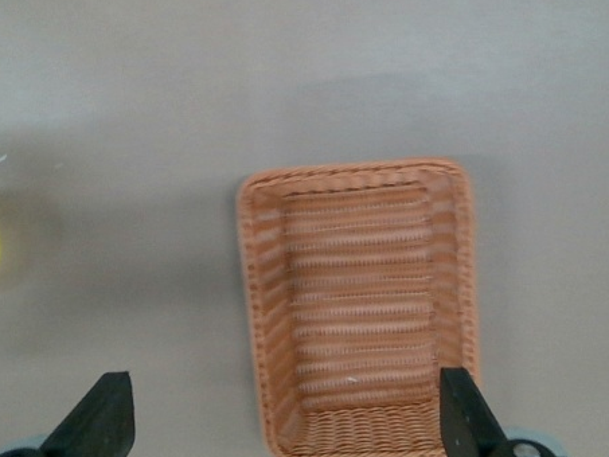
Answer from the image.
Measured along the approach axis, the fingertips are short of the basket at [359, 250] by 43.6 cm.
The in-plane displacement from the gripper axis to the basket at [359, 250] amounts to 5.8 cm to the right and 6.3 cm down.
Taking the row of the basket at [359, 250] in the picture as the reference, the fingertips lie below it.
